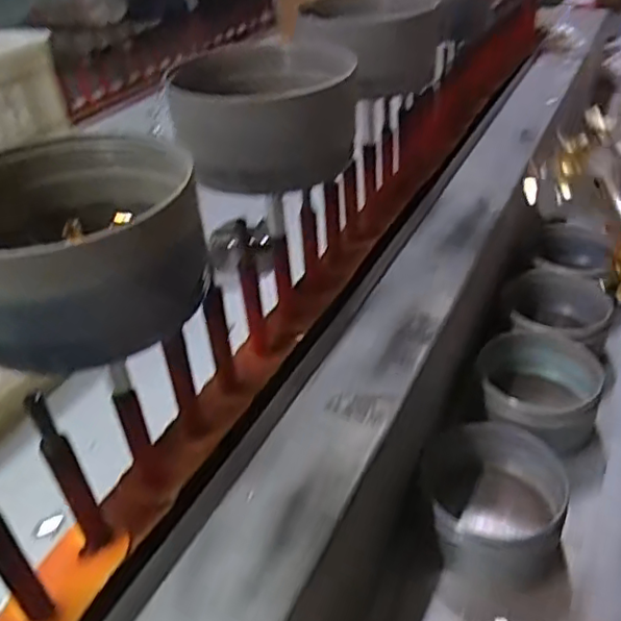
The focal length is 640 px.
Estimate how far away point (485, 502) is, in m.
0.586
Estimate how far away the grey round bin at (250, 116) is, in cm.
47.4
